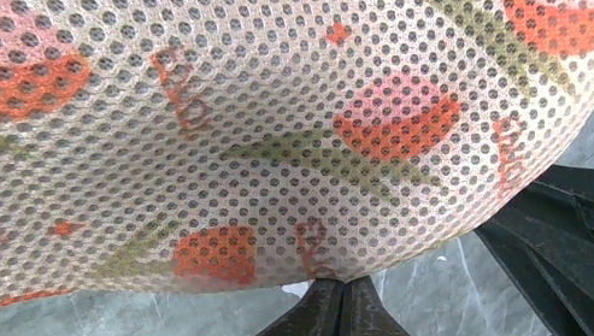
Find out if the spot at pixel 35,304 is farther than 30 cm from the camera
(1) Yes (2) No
2
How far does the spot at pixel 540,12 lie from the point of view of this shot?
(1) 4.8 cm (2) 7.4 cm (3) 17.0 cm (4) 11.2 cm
4
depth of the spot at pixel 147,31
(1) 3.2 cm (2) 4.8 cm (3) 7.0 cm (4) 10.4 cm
4
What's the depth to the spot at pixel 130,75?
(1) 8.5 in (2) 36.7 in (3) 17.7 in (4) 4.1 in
4
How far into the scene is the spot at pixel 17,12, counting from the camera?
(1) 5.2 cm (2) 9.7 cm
2
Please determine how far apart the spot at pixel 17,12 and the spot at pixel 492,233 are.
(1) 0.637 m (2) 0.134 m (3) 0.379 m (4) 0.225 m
2
